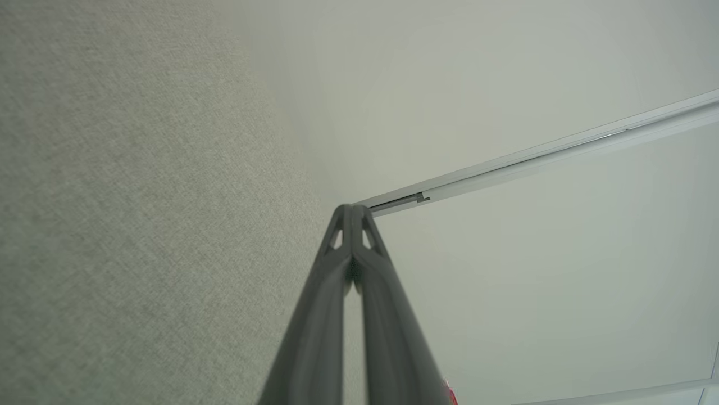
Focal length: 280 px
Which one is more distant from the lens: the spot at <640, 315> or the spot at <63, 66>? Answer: The spot at <640, 315>
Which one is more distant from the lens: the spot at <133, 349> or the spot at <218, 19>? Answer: The spot at <218, 19>
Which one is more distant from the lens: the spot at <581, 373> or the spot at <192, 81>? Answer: The spot at <581, 373>
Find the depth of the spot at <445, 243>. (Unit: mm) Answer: 823 mm
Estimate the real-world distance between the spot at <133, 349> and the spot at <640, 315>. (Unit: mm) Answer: 1239 mm
